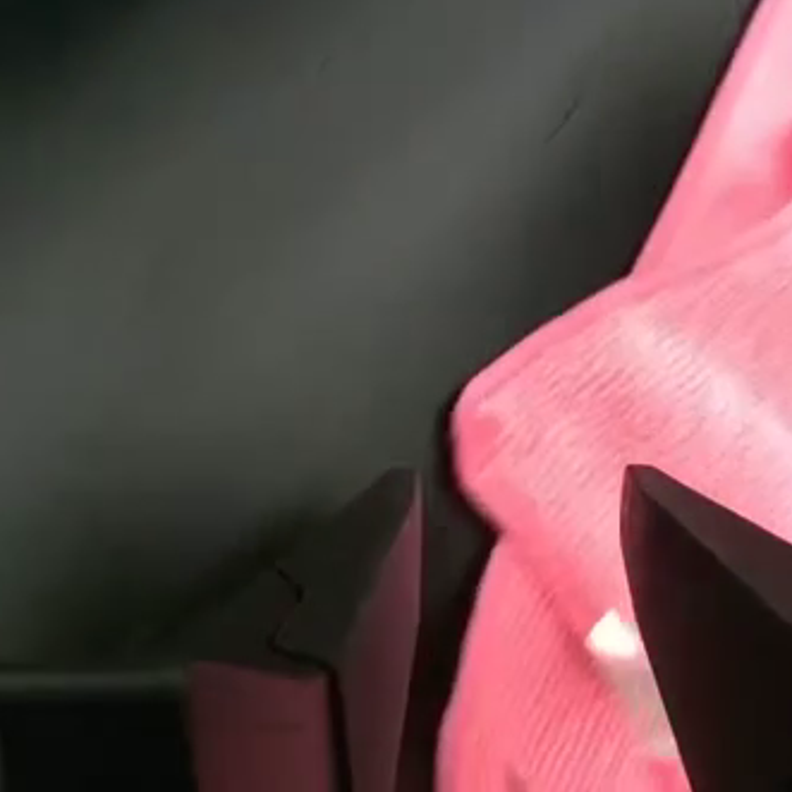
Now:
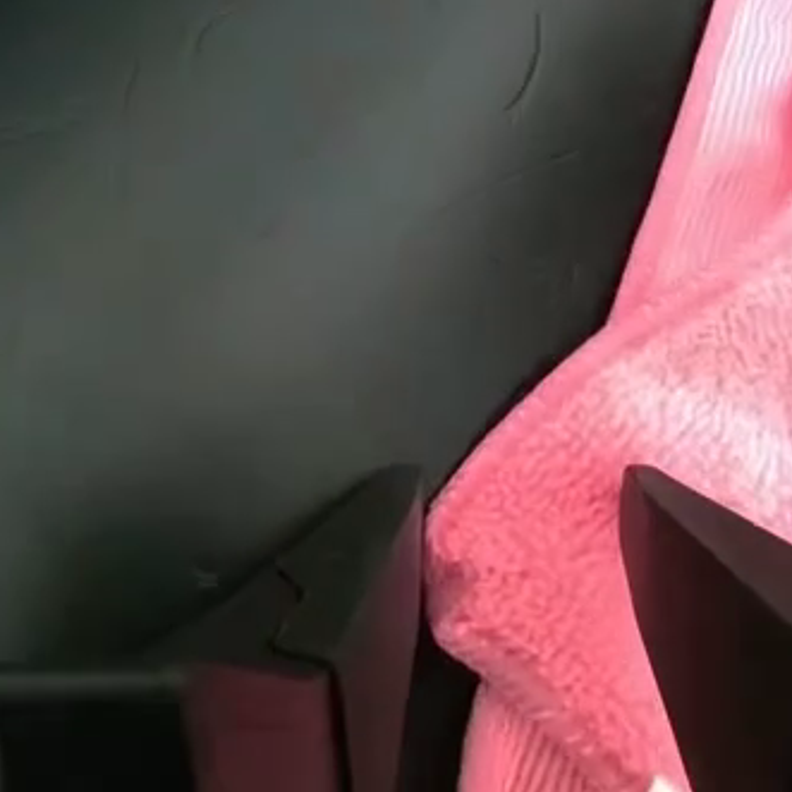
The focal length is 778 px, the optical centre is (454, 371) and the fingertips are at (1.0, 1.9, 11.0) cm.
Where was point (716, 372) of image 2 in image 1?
[703, 330]
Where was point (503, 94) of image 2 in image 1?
[544, 127]
